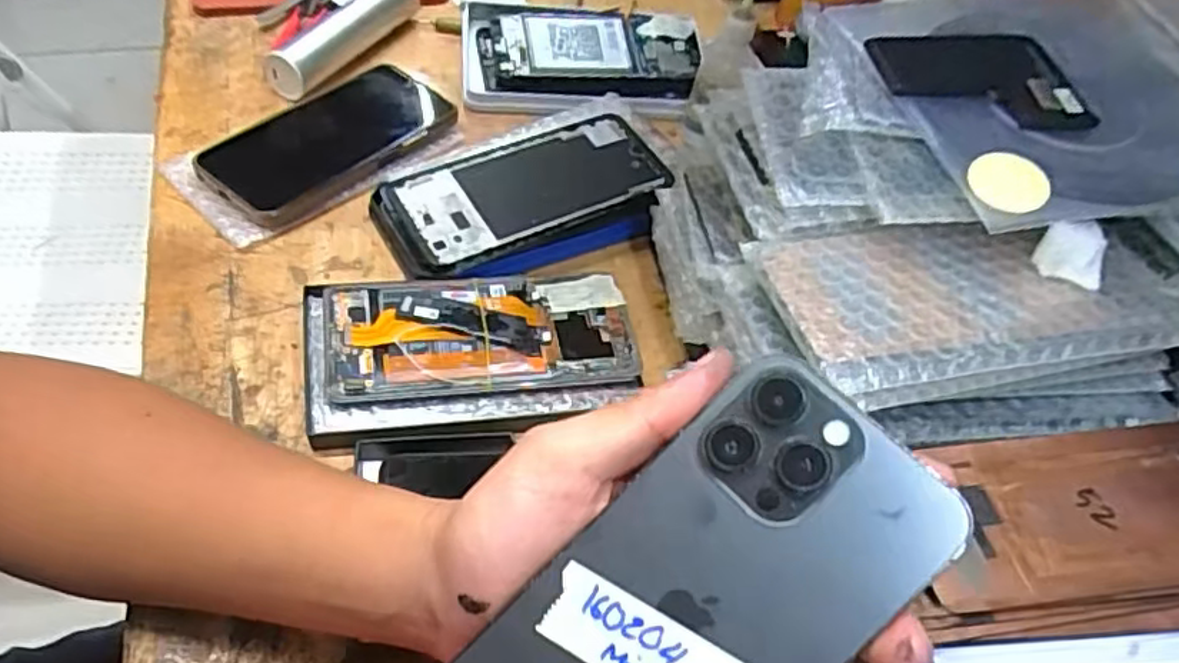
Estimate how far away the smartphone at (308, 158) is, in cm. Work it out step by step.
Edges: (222, 199), (438, 91)
Real span across the line of sight ≈ 15.9 cm
Span in the image = √((438 − 222)² + (199 − 91)²) = 241 px
Focal length ≈ 800 px
Depth = focal length × real span / span in the image = 800 × 15.9 / 241 = 52.8 cm
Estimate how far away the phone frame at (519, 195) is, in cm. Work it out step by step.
Edges: (386, 245), (662, 161)
Real span across the line of sight ≈ 17.6 cm
Span in the image = √((662 − 386)² + (245 − 161)²) = 288 px
Depth = focal length × real span / span in the image = 800 × 17.6 / 288 = 48.9 cm
